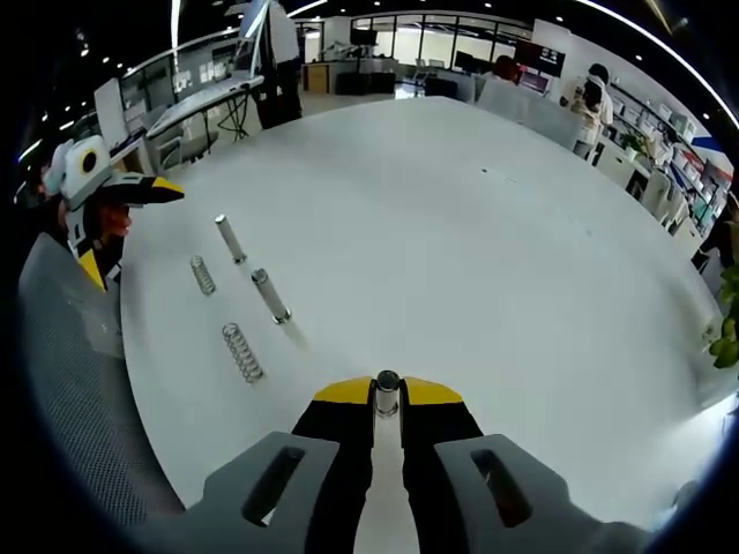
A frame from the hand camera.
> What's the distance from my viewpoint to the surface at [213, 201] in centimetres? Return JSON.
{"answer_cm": 30.8}
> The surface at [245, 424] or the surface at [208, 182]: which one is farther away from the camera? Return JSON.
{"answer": "surface at [208, 182]"}
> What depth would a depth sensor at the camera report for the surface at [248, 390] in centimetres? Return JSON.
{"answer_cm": 15.5}
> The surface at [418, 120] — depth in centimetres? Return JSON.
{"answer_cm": 56.1}
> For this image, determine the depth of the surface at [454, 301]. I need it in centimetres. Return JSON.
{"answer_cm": 21.4}
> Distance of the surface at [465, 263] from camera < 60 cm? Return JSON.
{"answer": true}
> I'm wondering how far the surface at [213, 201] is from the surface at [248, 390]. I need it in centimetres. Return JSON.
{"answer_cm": 30.1}
